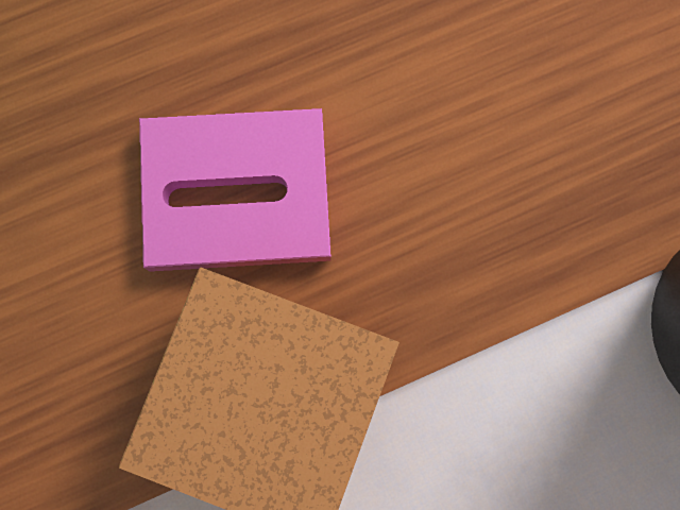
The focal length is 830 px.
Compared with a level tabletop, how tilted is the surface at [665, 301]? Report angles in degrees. 90
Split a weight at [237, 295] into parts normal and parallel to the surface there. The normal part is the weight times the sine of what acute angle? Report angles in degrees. 90
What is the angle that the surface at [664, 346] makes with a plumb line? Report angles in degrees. 0
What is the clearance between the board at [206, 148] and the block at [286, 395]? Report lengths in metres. 0.007
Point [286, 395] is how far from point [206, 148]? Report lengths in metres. 0.109
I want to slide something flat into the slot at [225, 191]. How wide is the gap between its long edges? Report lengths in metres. 0.011
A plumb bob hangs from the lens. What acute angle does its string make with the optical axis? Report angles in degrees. 9
